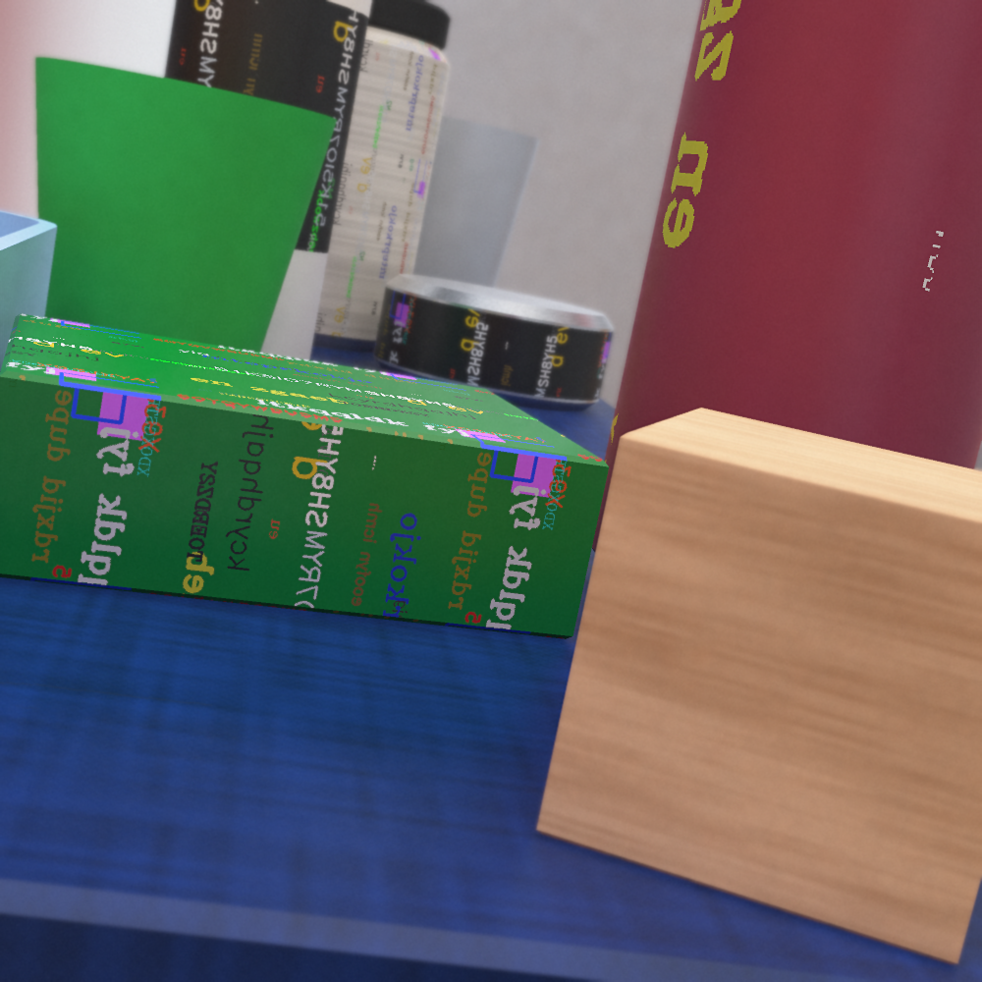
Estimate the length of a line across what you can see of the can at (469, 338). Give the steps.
Actual size ≈ 8.2 cm
Edges: (379, 320), (605, 367)
Apparent size = sqrt((605 - 379)^2 + (367 - 320)^2) = 231 px
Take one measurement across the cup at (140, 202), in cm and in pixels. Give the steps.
Actual size ≈ 6.8 cm
Edges: (37, 185), (300, 229)
Apparent size = sqrt((300 - 37)^2 + (229 - 185)^2) = 267 px
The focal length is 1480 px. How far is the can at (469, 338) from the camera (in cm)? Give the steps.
Depth = focal length * actual size / apparent size = 1480 * 8.2 / 231 = 52.5 cm
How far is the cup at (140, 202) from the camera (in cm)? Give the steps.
Depth = focal length * actual size / apparent size = 1480 * 6.8 / 267 = 37.7 cm
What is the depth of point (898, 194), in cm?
23.5
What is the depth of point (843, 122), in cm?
23.4
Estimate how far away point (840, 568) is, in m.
0.14
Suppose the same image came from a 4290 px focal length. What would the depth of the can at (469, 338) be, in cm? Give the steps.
Depth = focal length * actual size / apparent size = 4290 * 8.2 / 231 = 152.3 cm
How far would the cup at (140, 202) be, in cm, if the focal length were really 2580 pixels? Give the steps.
Depth = focal length * actual size / apparent size = 2580 * 6.8 / 267 = 65.7 cm
